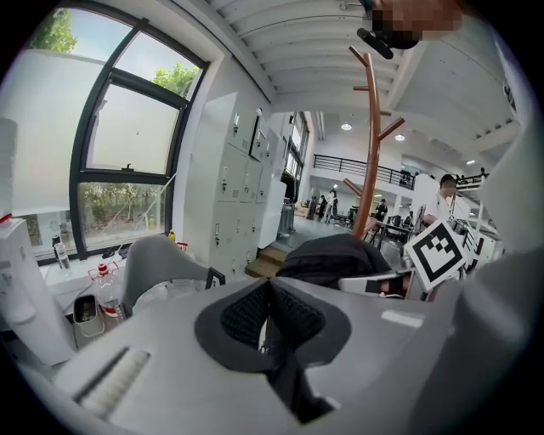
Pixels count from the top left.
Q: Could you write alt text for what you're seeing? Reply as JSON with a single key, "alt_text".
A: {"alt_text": "Fisheye view over a gripper in a bright, high-ceilinged room with a large window, pale lockers, a wooden coat stand and people in the background."}
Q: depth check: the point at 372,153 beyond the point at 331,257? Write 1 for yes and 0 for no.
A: 1
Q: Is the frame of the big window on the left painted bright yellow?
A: No, it's dark, nearly black.
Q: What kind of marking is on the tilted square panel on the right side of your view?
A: A black-and-white blocky marker pattern
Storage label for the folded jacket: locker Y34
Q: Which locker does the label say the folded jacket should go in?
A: Locker Y34
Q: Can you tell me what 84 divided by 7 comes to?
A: 12
